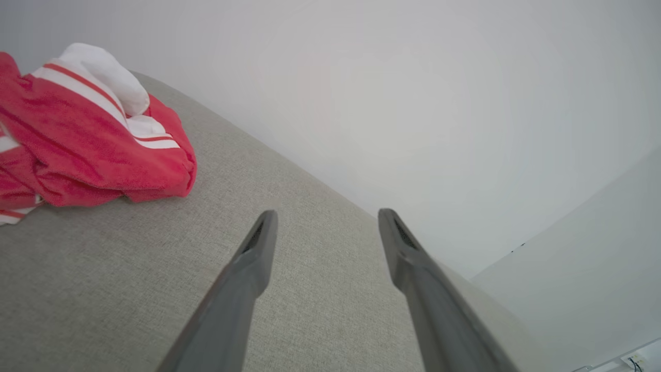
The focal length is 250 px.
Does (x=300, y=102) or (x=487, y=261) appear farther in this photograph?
(x=487, y=261)

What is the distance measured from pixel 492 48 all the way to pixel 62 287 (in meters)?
0.670

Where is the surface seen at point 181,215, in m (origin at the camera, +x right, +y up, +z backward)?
(-0.143, -0.035, -0.242)

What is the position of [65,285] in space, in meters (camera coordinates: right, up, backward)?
(-0.178, -0.072, -0.161)

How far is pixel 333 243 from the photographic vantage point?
32.1 cm

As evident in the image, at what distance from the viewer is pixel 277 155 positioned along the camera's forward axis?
1.418 feet

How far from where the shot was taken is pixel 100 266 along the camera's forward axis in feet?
0.586

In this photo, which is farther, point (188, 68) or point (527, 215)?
point (527, 215)

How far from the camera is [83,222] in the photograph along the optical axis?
7.63 inches

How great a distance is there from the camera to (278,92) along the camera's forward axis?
1.725 feet

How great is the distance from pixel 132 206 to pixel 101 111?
0.349 ft

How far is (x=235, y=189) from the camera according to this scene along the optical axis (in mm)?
307

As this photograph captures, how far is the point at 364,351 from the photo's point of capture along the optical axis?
234 millimetres

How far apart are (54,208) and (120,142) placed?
3.82 inches

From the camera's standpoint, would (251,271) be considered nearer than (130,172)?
Yes

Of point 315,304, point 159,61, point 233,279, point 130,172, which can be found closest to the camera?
point 233,279

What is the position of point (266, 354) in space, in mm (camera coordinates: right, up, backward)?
(-49, -136, -193)

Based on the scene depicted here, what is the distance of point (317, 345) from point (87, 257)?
193 millimetres

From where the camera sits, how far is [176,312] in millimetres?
183

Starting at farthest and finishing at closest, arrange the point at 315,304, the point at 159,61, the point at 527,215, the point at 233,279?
the point at 527,215 → the point at 159,61 → the point at 315,304 → the point at 233,279

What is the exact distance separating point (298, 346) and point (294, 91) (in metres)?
0.454

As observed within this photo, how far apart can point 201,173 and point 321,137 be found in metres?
0.321

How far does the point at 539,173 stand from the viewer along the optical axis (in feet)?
2.018
